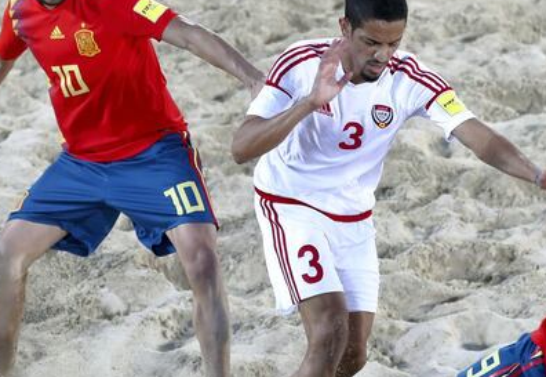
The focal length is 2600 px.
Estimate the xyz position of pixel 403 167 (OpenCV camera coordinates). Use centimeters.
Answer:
(64, -10, 1273)

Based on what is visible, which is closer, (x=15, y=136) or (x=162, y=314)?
(x=162, y=314)

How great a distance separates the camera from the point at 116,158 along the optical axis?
9557mm

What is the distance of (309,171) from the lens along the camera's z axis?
8768 mm

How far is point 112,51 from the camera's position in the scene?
9.46m

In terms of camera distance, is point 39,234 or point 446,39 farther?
point 446,39

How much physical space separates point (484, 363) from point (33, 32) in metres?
2.96

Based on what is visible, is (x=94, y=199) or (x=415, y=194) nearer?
(x=94, y=199)

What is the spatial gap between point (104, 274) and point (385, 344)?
5.06 ft

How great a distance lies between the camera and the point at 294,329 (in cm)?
1045

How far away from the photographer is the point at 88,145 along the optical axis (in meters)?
9.64

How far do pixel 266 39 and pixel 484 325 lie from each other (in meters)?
4.89

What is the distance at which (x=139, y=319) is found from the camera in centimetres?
1063

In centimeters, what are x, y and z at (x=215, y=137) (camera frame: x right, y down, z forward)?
(-29, -26, 1338)

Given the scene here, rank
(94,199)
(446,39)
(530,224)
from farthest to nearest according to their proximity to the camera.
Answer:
(446,39)
(530,224)
(94,199)

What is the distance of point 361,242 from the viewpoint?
8829 mm

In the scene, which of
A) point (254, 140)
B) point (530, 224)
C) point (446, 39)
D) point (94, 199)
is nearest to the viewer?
point (254, 140)

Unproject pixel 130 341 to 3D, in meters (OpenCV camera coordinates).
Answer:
(-0.57, 0.61, 10.37)

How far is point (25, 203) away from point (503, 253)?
103 inches

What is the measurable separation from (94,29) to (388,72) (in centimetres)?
126

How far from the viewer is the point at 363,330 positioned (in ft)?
28.7

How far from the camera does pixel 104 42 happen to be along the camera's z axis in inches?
371

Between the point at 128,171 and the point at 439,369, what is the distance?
1.45m
